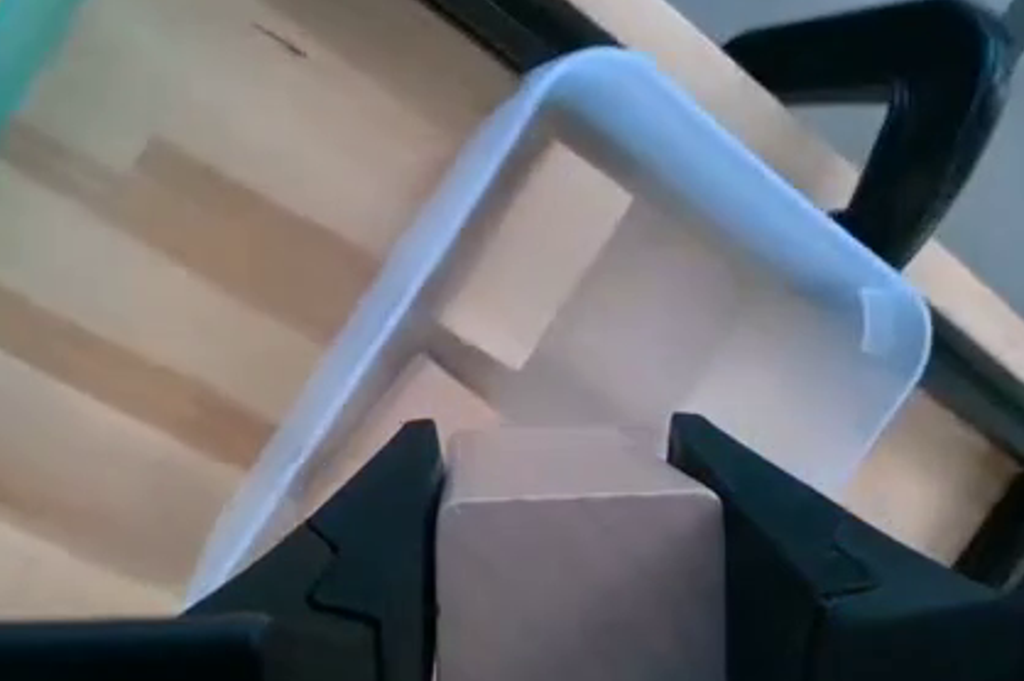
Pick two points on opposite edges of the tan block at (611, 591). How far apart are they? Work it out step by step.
Actual size ≈ 2.9 cm
Edge pixels: (437, 591), (723, 591)
Size in the image = 723 − 437 = 286 px
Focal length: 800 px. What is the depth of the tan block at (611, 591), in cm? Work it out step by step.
Distance from the camera = focal length × actual size / size in the image = 800 × 2.9 / 286 = 8.1 cm
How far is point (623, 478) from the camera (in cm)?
8.4
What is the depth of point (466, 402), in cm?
24.0
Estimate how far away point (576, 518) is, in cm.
7.7
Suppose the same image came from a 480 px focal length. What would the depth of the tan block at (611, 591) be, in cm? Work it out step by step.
Distance from the camera = focal length × actual size / size in the image = 480 × 2.9 / 286 = 4.9 cm
